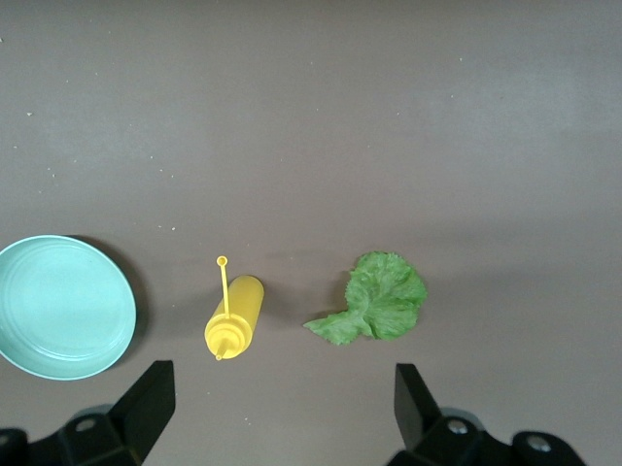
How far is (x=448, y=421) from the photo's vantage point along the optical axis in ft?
0.351

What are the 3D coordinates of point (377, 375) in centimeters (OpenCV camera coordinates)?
(9.3, 20.4, 54.4)

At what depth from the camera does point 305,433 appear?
55.6 centimetres

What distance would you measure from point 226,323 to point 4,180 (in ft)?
1.206

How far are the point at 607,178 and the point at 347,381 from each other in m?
0.455

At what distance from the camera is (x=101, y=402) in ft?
1.761

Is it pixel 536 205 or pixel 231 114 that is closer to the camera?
pixel 231 114

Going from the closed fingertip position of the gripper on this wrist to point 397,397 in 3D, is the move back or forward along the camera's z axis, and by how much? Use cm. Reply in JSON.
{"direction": "back", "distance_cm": 2.2}

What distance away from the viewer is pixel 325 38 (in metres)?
0.463

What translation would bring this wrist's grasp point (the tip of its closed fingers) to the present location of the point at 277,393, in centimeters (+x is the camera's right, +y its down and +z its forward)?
(-4.1, 17.1, 38.0)

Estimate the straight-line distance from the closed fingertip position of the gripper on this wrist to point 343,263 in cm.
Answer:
35.4

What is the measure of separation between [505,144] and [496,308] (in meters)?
0.227

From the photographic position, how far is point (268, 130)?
0.479 meters

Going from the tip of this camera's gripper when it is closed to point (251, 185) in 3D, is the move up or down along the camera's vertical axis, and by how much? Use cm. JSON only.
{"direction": "up", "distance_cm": 12.3}

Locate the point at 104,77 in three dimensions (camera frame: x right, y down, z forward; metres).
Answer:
(-0.259, -0.196, 0.462)

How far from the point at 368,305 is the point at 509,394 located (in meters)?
0.264

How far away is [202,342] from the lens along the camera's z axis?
526 millimetres

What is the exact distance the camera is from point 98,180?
1.587ft

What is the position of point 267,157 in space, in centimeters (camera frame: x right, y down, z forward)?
(-5.9, -9.9, 48.5)

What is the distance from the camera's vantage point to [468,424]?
104 millimetres

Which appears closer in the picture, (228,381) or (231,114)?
(231,114)

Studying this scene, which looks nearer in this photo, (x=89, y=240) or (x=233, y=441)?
(x=89, y=240)

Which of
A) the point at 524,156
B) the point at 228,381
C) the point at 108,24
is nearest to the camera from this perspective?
the point at 108,24

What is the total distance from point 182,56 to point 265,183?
0.185m

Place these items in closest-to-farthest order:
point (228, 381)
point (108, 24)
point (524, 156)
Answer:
point (108, 24), point (524, 156), point (228, 381)

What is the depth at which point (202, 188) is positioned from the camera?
0.489 m
